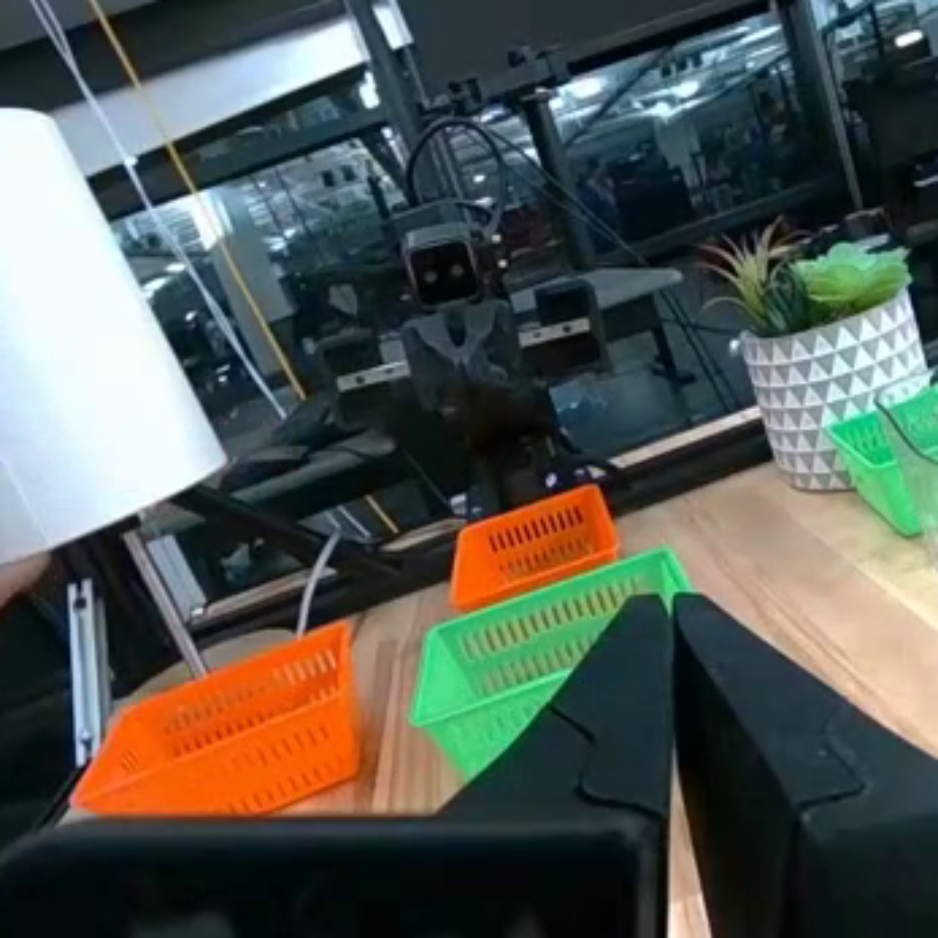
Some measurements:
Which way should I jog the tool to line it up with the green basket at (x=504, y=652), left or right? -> Left.
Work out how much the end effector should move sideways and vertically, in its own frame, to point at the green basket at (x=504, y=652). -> 2.4 inches left and 7.9 inches down.
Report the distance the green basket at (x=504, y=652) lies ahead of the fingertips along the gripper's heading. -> 12.7 inches.
